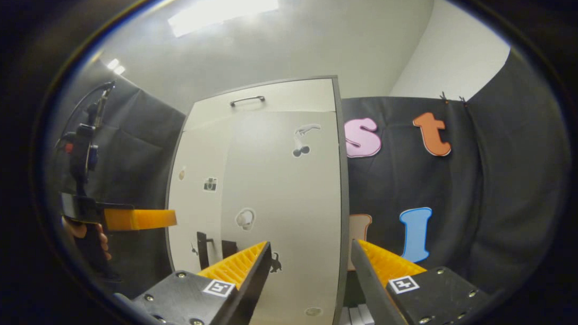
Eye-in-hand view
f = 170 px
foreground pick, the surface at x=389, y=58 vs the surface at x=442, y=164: the surface at x=442, y=164
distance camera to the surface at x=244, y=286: 2.8 in
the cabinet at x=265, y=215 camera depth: 11.9 in
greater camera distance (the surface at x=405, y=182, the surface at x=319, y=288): the surface at x=405, y=182
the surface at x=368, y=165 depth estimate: 24.2 in
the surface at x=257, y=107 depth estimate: 16.3 in
